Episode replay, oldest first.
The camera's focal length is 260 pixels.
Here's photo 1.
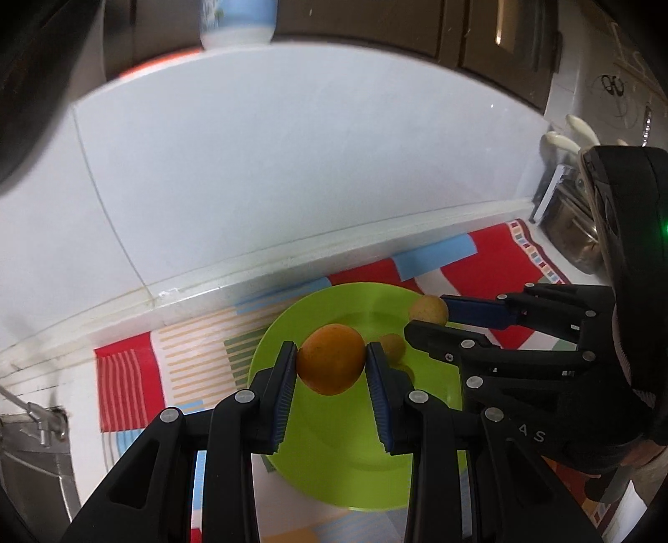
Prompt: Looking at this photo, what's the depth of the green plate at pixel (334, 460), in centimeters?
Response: 16.8

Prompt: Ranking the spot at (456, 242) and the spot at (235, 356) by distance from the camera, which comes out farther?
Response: spot at (456, 242)

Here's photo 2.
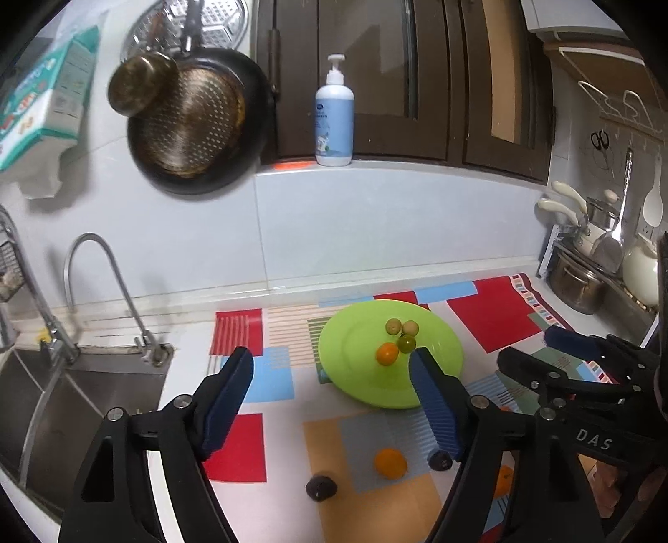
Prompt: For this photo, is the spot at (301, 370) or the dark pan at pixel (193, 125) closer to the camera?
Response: dark pan at pixel (193, 125)

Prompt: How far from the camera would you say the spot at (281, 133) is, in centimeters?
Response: 37.6

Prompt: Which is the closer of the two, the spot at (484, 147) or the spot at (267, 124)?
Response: spot at (267, 124)

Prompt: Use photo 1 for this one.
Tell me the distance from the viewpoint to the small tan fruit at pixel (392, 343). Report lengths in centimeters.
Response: 22.5

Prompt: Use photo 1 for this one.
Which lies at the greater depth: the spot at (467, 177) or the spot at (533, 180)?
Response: spot at (533, 180)

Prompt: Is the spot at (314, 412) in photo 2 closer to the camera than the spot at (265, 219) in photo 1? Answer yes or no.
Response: no

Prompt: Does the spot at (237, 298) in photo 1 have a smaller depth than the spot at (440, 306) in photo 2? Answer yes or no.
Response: yes

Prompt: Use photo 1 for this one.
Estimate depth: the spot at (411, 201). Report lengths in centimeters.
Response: 28.9

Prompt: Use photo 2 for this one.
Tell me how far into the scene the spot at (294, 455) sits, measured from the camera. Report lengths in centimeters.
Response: 24.5

